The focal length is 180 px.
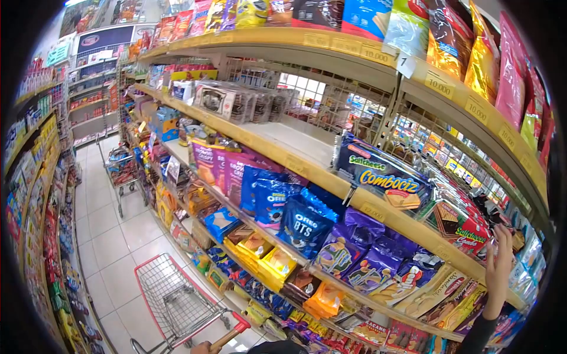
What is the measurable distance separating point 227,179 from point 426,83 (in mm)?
546

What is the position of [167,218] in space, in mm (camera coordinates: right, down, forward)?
(-831, 281, 1087)

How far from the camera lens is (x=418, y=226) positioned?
251mm

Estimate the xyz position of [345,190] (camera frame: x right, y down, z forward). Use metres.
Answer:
(0.114, 0.021, 0.318)

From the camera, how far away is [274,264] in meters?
0.499

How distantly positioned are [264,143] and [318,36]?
0.811ft

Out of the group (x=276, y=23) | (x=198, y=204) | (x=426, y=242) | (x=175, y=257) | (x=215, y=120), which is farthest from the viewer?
(x=175, y=257)

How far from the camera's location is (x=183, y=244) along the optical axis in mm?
1053

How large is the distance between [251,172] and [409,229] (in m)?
0.409

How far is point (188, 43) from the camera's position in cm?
42.7

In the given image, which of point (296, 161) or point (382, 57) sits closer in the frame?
point (382, 57)

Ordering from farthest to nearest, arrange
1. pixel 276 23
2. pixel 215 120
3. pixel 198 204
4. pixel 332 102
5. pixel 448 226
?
pixel 198 204
pixel 332 102
pixel 215 120
pixel 276 23
pixel 448 226

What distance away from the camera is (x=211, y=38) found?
0.369m

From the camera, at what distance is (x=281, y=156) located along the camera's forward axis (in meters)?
0.371

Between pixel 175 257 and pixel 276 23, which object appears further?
pixel 175 257

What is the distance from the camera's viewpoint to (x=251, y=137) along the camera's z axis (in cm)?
39.6

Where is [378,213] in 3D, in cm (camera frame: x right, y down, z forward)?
(17.1, 6.2, 29.1)

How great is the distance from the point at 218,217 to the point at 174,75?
65.0cm

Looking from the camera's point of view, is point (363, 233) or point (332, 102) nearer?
point (363, 233)

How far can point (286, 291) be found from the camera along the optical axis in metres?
0.509

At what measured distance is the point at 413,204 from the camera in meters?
0.248

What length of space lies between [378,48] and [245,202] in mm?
492

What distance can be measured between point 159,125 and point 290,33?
81.7cm
